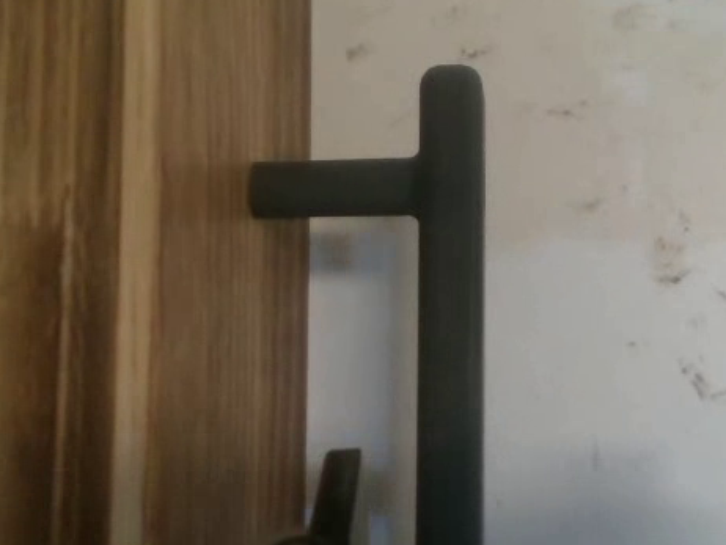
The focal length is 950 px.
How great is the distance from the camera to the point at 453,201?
0.705ft

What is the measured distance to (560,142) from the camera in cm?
28.0

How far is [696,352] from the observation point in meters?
0.27

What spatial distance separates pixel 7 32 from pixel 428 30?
154 millimetres

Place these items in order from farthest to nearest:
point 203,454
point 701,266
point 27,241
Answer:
point 701,266
point 203,454
point 27,241

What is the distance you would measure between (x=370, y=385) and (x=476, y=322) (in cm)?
7.8

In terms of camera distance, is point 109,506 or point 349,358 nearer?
point 109,506

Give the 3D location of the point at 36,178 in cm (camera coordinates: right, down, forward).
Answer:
(-5.4, -1.6, 16.1)

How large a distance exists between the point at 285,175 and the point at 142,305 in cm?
6.6

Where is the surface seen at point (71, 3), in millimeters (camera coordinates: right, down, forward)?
(-49, -45, 164)

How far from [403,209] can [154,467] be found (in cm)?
8.5

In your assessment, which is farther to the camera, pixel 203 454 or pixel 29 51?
pixel 203 454

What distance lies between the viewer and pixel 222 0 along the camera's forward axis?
211 mm

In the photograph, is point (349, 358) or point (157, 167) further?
point (349, 358)

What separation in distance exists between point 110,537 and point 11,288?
45 millimetres

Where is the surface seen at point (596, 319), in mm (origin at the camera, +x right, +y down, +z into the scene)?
(67, 14, 272)

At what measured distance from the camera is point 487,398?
0.28 meters

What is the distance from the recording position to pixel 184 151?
0.612ft

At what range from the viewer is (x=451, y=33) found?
291 mm

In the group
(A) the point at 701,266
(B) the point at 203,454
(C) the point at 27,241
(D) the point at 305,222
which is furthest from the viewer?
(D) the point at 305,222

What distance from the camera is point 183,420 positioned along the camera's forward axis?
0.605 ft

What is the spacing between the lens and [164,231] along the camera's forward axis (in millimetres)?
177

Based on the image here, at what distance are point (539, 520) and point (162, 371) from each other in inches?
5.50
